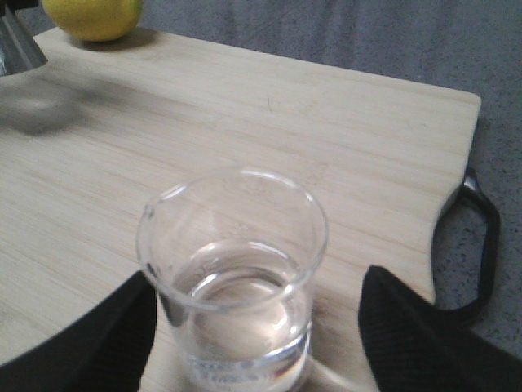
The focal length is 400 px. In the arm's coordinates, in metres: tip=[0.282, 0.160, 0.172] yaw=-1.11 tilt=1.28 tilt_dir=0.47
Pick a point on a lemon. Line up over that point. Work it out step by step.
Lemon: at (87, 20)
Where the gripper would land: (267, 315)
Gap right in the picture ≈ -0.134 m
Gap up in the picture ≈ 0.263 m
Picture right, in the arm's axes = (cos(yaw), sin(yaw)) = (cos(-1.11), sin(-1.11)) = (0.445, -0.896)
Picture up, in the arm's axes = (-sin(yaw), cos(yaw)) = (0.896, 0.445)
Move = gap right · picture right + gap up · picture up = -0.134 · (0.445, -0.896) + 0.263 · (0.896, 0.445) = (0.176, 0.237) m
Target = tip + move = (0.282, 0.160) + (0.176, 0.237) = (0.458, 0.397) m
Distance to move = √(0.176² + 0.237²) = 0.295 m
Lined up before moving (within 0.02 m)? 0.295 ≥ 0.02, so no
